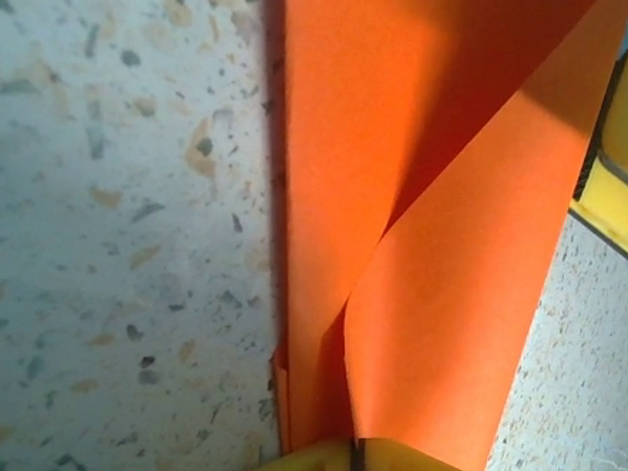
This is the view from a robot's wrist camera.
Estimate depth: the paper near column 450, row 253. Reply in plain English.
From the viewpoint of this photo, the paper near column 450, row 253 is 90 millimeters away.

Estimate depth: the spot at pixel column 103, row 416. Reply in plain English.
From the viewpoint of this photo, the spot at pixel column 103, row 416 is 60 millimeters away.

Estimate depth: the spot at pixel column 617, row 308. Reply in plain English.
From the viewpoint of this photo, the spot at pixel column 617, row 308 is 219 millimeters away.

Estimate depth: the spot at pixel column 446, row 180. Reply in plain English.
From the viewpoint of this photo, the spot at pixel column 446, row 180 is 86 millimeters away.

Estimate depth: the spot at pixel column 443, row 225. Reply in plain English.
From the viewpoint of this photo, the spot at pixel column 443, row 225 is 87 millimeters away.

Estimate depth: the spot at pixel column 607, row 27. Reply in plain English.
From the viewpoint of this photo, the spot at pixel column 607, row 27 is 94 millimeters away.

